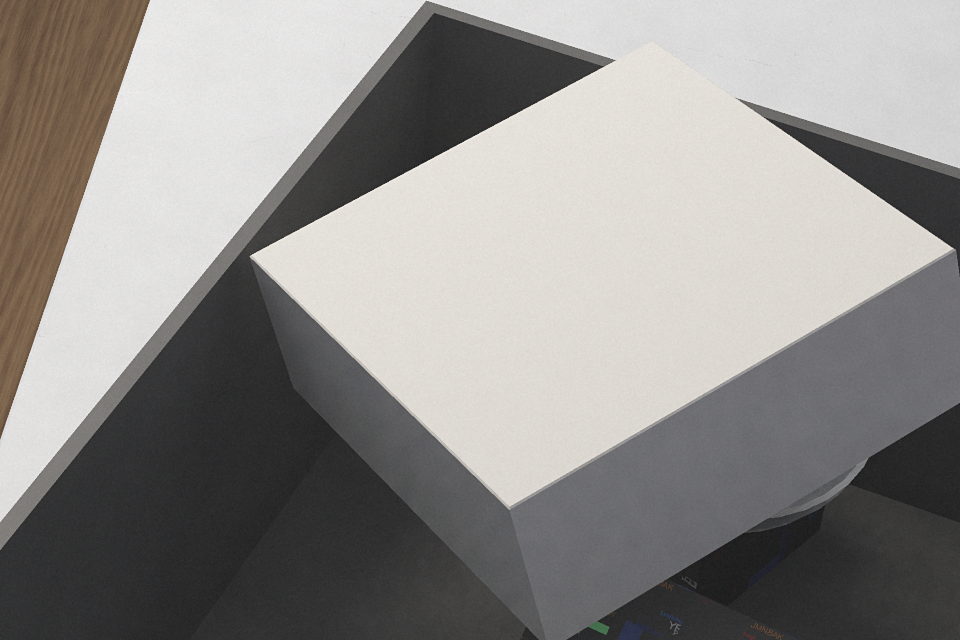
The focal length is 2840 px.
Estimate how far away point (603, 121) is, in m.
1.315
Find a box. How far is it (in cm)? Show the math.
Location: (614, 334)
Edge pixels: (373, 468), (852, 180)
Size in the image = sqrt((852 - 373)^2 + (468 - 180)^2) = 559 px
Real size: about 24.8 cm
Distance = focal length * real size / size in the image = 2840 * 24.8 / 559 = 126.0 cm
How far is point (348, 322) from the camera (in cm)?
123.9
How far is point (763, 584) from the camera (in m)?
1.462
